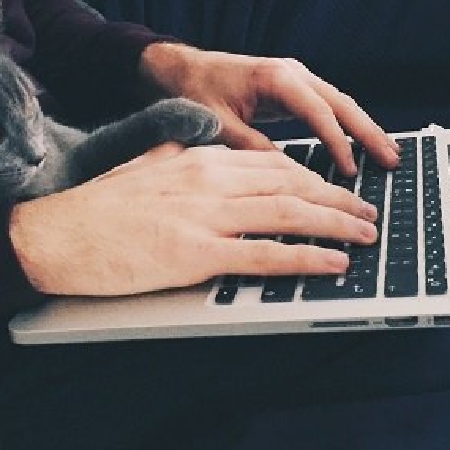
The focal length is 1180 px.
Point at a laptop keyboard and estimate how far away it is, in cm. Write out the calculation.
Position in the image: (395, 225)
Edges: (220, 303), (438, 187)
Span in the image = sqrt((438 - 220)^2 + (303 - 187)^2) = 247 px
Real span ≈ 10.3 cm
Depth = focal length * real span / span in the image = 1180 * 10.3 / 247 = 49.2 cm
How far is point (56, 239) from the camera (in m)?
0.451
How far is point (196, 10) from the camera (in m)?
0.818
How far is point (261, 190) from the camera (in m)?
0.488
